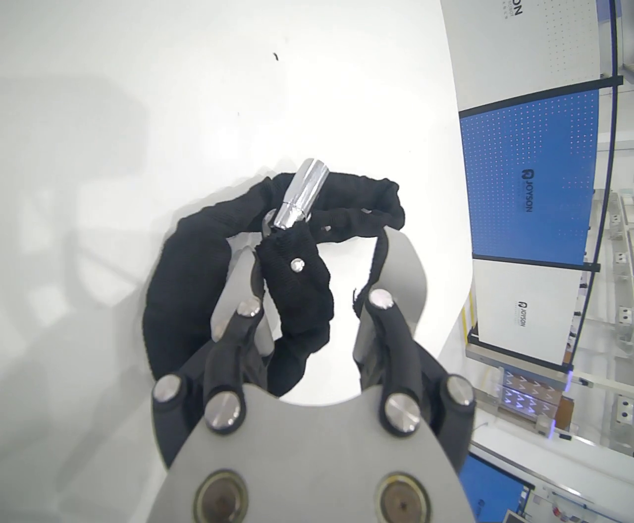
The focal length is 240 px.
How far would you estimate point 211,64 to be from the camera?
11.8 cm

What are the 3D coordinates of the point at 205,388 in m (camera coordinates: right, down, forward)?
(-0.030, 0.037, 0.063)

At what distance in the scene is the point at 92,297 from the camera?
0.316 feet

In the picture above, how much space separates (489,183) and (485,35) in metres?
1.169

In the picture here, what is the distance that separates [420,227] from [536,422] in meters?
3.629

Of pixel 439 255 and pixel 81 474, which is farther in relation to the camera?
pixel 439 255

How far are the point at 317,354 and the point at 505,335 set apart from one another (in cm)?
356.7

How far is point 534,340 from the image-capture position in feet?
8.138

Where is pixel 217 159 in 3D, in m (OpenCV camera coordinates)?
(-0.054, -0.051, 0.126)

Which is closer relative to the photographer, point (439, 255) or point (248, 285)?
point (248, 285)

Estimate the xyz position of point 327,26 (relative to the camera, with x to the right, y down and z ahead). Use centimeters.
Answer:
(0.8, -16.6, 16.5)

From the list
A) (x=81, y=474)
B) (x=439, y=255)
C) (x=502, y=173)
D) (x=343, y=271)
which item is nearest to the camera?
(x=81, y=474)

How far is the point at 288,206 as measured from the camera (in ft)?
0.391

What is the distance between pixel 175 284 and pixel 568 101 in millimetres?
2503

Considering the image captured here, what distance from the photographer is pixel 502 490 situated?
7.253ft

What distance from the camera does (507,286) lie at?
249.2 centimetres

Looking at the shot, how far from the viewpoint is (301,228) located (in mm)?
115

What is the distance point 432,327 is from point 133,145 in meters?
0.408

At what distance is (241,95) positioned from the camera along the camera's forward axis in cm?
13.1

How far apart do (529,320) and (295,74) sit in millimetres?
3398

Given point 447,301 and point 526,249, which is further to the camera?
point 526,249

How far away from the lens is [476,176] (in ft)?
7.227

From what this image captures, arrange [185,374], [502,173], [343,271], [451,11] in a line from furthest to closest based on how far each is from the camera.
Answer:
[502,173], [451,11], [343,271], [185,374]
